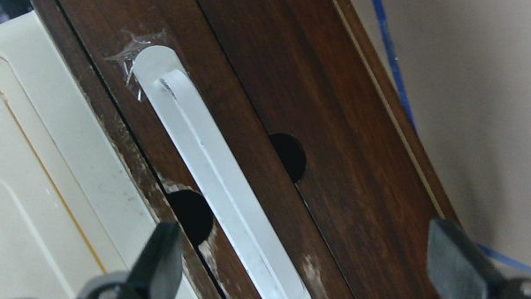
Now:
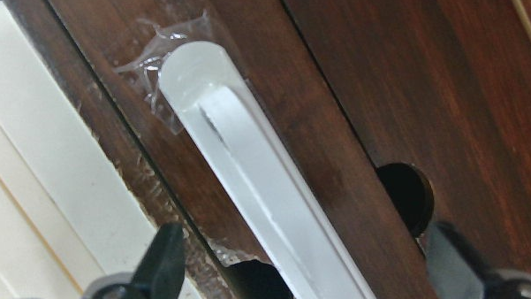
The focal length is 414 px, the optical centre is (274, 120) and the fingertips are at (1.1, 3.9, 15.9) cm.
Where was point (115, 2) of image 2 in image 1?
[108, 18]
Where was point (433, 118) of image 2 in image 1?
[305, 106]
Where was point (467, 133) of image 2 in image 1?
[326, 117]
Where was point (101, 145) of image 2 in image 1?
[91, 105]
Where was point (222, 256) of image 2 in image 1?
[166, 185]
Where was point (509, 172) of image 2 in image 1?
[354, 145]
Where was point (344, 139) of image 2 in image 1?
[248, 114]
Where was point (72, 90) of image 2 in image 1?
[76, 69]
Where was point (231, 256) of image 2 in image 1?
[172, 185]
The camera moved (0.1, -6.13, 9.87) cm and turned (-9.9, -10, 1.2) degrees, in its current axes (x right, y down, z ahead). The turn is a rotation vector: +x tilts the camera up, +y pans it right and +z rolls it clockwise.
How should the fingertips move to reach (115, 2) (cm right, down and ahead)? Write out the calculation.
Same point in image 1: (108, 18)
Lens distortion: small
With the camera's turn undone = (108, 18) rotated by (9.9, 10, -1.2) degrees = (178, -51)
Disparity in x = 178 - 115 = 63 px
Pixels from centre = 178 - 274 = -96 px
Depth = (focal length * move right - pixels from centre * move ahead) / disparity = (414 * 0.1 - (-96) * 9.87) / 63 = (41.4 - (-947.52)) / 63 = 988.92 / 63 = 15.7 cm
Right of the camera = (x - centre x) * depth / focal length = (115 - 274) * 15.7 / 414 = -6.0 cm
Down from the camera = (y - centre y) * depth / focal length = (2 - 120) * 15.7 / 414 = -4.5 cm
From the fingertips = (right, down, depth) - fingertips = (-6.0, -4.5, 15.7) - (1.1, 3.9, 15.9) = (-7.1, -8.4, -0.2) cm
Between the fingers? no
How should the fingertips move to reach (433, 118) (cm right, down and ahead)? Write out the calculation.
Same point in image 1: (305, 106)
Lens distortion: small
With the camera's turn undone = (305, 106) rotated by (9.9, 10, -1.2) degrees = (380, 30)
Disparity in y = 30 - 118 = -88 px
Pixels from centre = 30 - 120 = -90 px
Depth = (focal length * move down - pixels from centre * move ahead) / disparity = (414 * (-6.13) - (-90) * 9.87) / (-88) = (-2537.82 - (-888.3)) / (-88) = -1649.52 / (-88) = 18.7 cm
Right of the camera = (x - centre x) * depth / focal length = (433 - 274) * 18.7 / 414 = 7.2 cm
Down from the camera = (y - centre y) * depth / focal length = (118 - 120) * 18.7 / 414 = -0.1 cm
From the fingertips = (right, down, depth) - fingertips = (7.2, -0.1, 18.7) - (1.1, 3.9, 15.9) = (6.1, -4.0, 2.8) cm
Between the fingers? no
